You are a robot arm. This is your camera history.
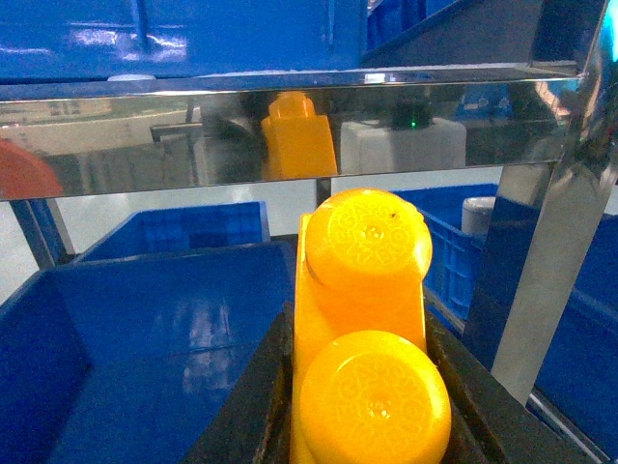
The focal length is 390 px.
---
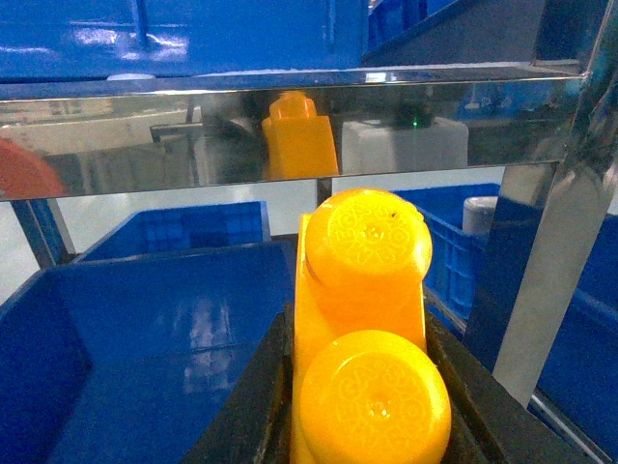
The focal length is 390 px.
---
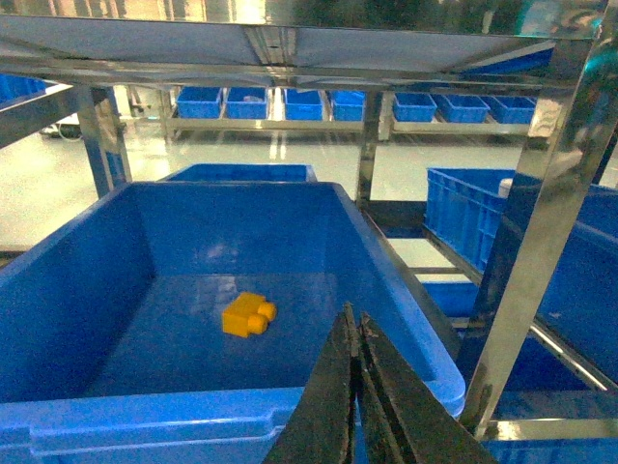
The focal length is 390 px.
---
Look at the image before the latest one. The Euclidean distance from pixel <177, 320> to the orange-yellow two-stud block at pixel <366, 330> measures 23 inches.
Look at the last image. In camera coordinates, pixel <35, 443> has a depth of 8 inches.
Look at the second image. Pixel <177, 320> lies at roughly 23 inches from the camera.
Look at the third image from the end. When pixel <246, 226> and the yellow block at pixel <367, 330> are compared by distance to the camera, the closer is the yellow block at pixel <367, 330>.
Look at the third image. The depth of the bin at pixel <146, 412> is 8 inches.
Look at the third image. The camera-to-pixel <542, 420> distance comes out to 17 inches.
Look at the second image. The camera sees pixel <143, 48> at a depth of 8 inches.
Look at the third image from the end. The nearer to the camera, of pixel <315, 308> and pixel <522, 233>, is pixel <315, 308>.
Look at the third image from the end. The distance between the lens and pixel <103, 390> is 22 inches.
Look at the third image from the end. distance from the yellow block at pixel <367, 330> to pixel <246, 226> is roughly 38 inches
